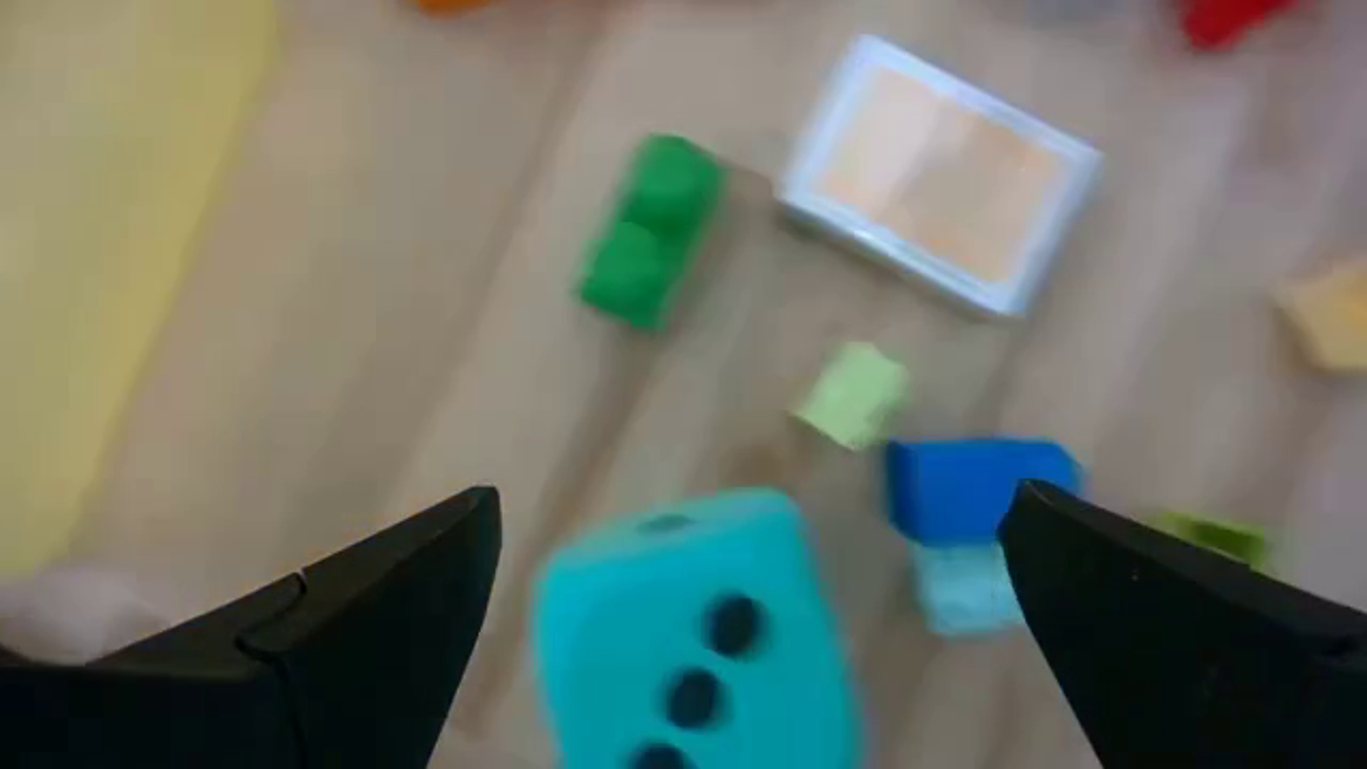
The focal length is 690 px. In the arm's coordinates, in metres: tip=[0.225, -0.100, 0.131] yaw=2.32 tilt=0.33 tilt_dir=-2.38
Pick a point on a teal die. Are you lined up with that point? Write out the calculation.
Teal die: pixel (695, 644)
Spot straight below the gripper: (721, 436)
Offset right in the image ~ -0.010 m
Offset up in the image ~ -0.046 m
Image right, in the arm's axes = (cos(yaw), sin(yaw)) = (cos(2.32), sin(2.32)) = (-0.681, 0.732)
Image up, in the arm's axes = (-sin(yaw), cos(yaw)) = (-0.732, -0.681)
Move = offset right * image right + offset up * image up = -0.010 * (-0.681, 0.732) + (-0.046) * (-0.732, -0.681) = (0.040, 0.024) m
Target = tip + move = (0.225, -0.100) + (0.040, 0.024) = (0.265, -0.076) m
Distance to move = sqrt(0.040**2 + 0.024**2) = 0.047 m
Lined up (within 0.02 m)? 0.047 >= 0.02, so no
